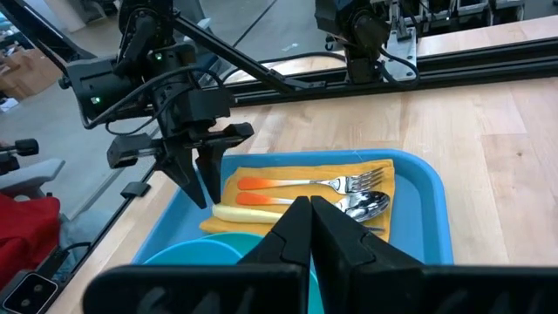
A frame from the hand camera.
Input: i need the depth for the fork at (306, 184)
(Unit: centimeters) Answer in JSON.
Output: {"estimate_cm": 37.2}
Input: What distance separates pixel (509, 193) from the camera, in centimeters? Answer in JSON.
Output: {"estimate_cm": 28.7}
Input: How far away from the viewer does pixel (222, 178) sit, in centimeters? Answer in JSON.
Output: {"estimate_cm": 44.1}
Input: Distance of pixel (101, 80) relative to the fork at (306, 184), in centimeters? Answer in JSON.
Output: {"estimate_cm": 27.1}
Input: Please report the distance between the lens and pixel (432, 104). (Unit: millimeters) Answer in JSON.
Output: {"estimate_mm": 417}
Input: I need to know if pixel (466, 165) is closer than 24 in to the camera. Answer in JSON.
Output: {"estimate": true}
